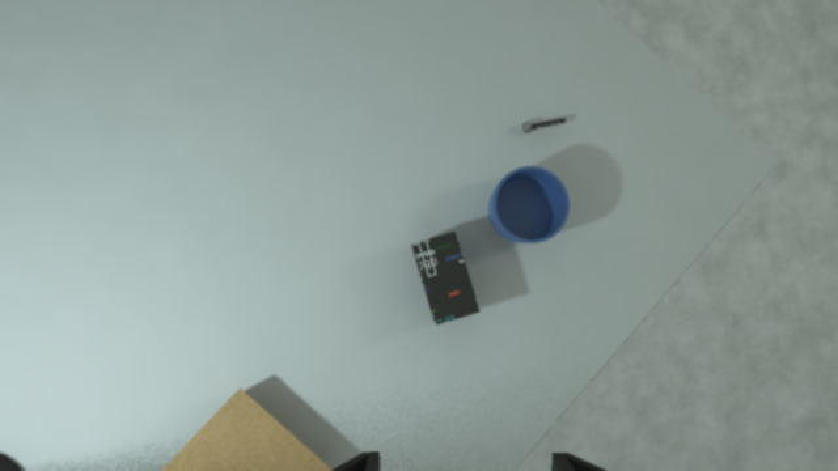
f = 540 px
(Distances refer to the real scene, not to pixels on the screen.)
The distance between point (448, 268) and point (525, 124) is 0.16 m.
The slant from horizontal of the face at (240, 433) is 29 degrees.
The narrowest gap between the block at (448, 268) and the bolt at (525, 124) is 0.12 m.
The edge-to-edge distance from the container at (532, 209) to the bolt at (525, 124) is 0.04 m.
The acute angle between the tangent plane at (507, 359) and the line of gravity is 90 degrees.
